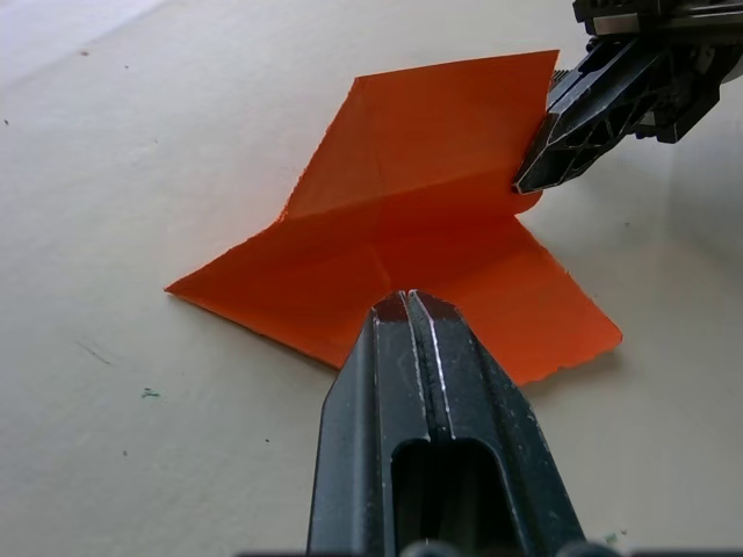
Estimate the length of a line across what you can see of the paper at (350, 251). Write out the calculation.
Physical size: about 13.8 cm
Opposite edges: (172, 293), (517, 213)
Apparent size = sqrt((517 - 172)^2 + (293 - 213)^2) = 354 px
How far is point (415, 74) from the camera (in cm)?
13.9
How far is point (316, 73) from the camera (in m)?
0.237
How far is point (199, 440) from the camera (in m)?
0.129
